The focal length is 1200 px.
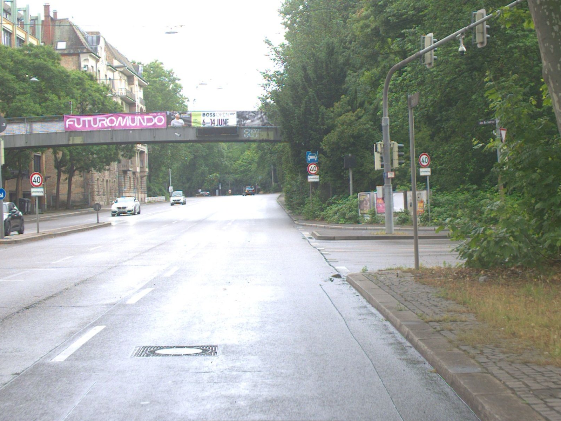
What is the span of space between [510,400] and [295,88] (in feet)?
207

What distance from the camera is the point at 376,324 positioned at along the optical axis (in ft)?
45.8

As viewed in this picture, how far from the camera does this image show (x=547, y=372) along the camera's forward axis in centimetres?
937

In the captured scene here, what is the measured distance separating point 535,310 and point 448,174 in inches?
1663

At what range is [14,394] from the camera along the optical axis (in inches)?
365

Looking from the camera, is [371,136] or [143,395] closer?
[143,395]

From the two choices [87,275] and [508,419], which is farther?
[87,275]

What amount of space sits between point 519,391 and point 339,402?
1.33 meters

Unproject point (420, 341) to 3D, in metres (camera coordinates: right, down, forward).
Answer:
(1.38, 1.28, 11.92)

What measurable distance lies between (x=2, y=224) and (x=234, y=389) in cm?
4157

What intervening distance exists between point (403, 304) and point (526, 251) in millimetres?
3354

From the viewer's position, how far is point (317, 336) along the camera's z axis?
12975 millimetres

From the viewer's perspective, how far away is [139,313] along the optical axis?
15.8 meters

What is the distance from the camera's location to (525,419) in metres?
7.56

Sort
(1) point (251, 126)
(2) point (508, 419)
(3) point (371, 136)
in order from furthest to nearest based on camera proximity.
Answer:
(1) point (251, 126) → (3) point (371, 136) → (2) point (508, 419)

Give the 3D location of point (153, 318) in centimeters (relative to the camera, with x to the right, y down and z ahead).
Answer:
(-160, 135, 1515)

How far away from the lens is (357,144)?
5772 centimetres

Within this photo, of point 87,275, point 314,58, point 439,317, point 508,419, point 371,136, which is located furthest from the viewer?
point 314,58

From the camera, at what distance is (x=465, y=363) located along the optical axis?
32.7 feet

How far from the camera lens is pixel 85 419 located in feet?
27.4

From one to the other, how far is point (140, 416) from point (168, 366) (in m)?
2.54

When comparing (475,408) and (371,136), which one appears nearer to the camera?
(475,408)

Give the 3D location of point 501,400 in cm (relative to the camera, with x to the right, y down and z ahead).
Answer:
(152, 129, 827)
